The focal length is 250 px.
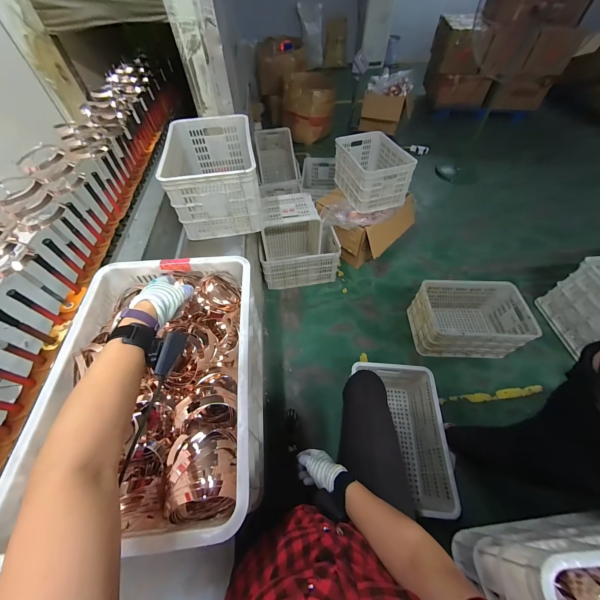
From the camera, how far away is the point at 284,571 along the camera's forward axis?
38.3 centimetres

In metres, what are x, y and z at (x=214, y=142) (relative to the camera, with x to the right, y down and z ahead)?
(-0.427, -0.790, 1.270)

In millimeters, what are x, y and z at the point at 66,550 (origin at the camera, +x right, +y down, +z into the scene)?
(-173, 185, 187)

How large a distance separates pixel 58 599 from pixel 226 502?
11.62 inches

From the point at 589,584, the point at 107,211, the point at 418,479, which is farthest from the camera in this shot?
the point at 418,479

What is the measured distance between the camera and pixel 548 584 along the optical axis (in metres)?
0.325

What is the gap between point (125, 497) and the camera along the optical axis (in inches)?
14.61

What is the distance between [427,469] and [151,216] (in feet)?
5.075

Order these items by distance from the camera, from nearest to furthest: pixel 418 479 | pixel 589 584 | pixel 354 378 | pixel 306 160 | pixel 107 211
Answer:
pixel 589 584 < pixel 354 378 < pixel 107 211 < pixel 418 479 < pixel 306 160

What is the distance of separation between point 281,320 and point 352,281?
0.606m

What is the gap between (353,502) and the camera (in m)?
0.473

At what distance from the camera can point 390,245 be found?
1839 mm

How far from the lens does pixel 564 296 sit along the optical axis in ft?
4.842

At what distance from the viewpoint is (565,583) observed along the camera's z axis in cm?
40.0

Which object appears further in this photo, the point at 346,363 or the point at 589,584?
the point at 346,363

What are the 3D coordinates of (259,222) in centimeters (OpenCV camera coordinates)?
(-17.6, -34.3, 111.9)

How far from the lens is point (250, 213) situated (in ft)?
3.465

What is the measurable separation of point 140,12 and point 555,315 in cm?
258.5

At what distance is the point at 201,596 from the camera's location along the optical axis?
517mm

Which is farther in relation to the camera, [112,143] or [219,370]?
[112,143]

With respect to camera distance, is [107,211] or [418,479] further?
[418,479]

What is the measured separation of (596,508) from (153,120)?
2169 mm

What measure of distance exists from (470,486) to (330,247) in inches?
61.95
